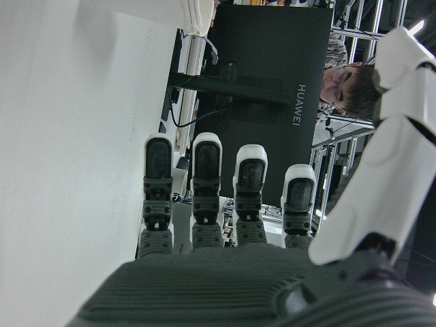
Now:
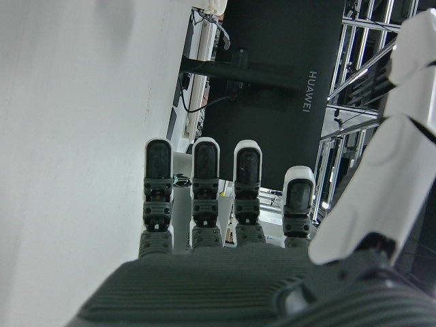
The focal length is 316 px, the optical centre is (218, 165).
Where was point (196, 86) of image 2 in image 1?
[186, 101]
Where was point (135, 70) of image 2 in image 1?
[119, 90]
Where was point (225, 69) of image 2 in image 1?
[213, 84]
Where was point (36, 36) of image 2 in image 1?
[7, 63]
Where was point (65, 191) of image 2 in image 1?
[43, 220]
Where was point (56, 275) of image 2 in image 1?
[34, 309]
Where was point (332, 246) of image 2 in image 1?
on the gripper
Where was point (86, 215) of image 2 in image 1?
[68, 243]
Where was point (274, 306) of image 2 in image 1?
on the gripper
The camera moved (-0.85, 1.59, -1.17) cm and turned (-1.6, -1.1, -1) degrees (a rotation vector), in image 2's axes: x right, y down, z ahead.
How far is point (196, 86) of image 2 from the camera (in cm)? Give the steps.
Match in image 1: (186, 101)
Lens distortion: small
Without the rotation = (186, 101) rotated by (1.6, 1.1, 1) degrees = (193, 91)
Shift in y = 91 − 86 = 5 px, too small to triangulate
Depth by eye ≈ 102.4 cm
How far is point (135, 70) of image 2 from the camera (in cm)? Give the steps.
Match in image 1: (119, 90)
Lens distortion: small
Without the rotation = (119, 90) rotated by (1.6, 1.1, 1) degrees = (126, 79)
Shift in x = 126 − 135 = -9 px, too small to triangulate
Depth by eye ≈ 43.4 cm
